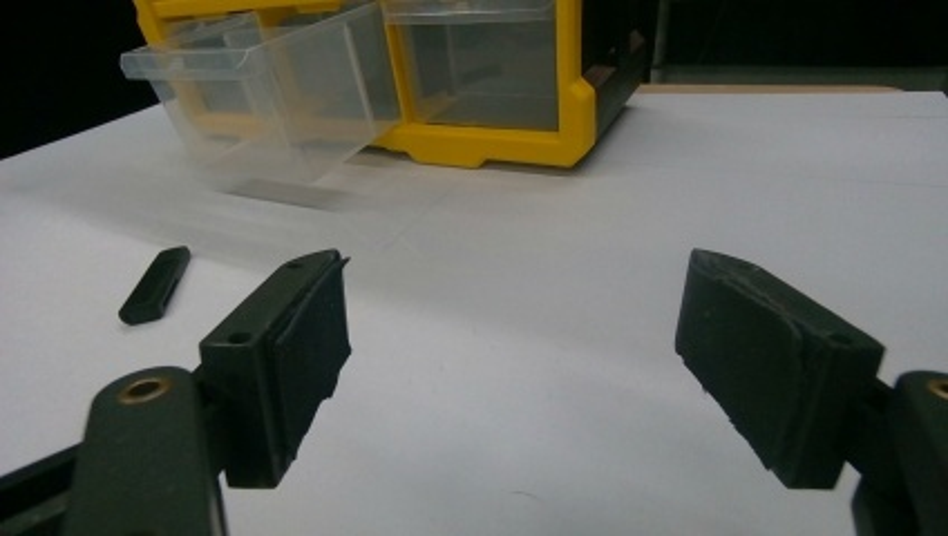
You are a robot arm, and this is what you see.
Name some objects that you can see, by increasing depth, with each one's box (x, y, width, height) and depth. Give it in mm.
- black plastic part: [63, 366, 163, 170]; 62 mm
- black plastic part: [201, 250, 150, 237]; 84 mm
- black plastic part: [675, 250, 208, 239]; 86 mm
- black plastic part: [118, 246, 72, 80]; 238 mm

